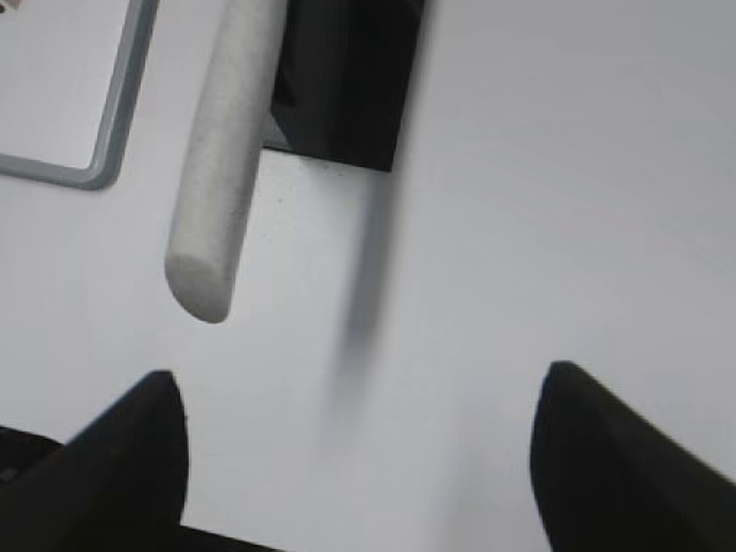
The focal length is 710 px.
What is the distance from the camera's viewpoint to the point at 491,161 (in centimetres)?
34.4

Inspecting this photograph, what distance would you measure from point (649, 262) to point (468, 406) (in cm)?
10.8

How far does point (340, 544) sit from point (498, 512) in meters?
0.075

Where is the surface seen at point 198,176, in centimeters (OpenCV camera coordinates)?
(-4.8, -2.8, 20.0)

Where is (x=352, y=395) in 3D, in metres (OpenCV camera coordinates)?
(-0.008, 0.057, 0.338)

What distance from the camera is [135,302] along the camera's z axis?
34.9 cm

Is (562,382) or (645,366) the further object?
(645,366)

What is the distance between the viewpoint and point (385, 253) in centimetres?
34.3

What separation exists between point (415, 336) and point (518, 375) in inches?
2.02

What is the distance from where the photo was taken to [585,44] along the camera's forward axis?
13.65 inches

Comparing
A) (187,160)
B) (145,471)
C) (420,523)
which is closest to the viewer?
(145,471)

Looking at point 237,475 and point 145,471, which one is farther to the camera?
point 237,475

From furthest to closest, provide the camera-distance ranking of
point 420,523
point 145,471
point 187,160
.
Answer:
point 420,523 > point 187,160 > point 145,471

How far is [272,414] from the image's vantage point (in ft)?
1.114

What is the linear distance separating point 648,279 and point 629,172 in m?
0.052

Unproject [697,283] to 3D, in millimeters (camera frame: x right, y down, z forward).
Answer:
(153, 4, 332)

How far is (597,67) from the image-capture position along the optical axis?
13.59 inches

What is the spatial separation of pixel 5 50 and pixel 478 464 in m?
0.309

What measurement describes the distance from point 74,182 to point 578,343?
254 mm

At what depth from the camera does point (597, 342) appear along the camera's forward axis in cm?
33.3

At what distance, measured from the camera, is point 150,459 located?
0.339 ft

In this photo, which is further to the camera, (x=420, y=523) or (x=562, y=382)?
(x=420, y=523)

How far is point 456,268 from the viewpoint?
34.0 centimetres
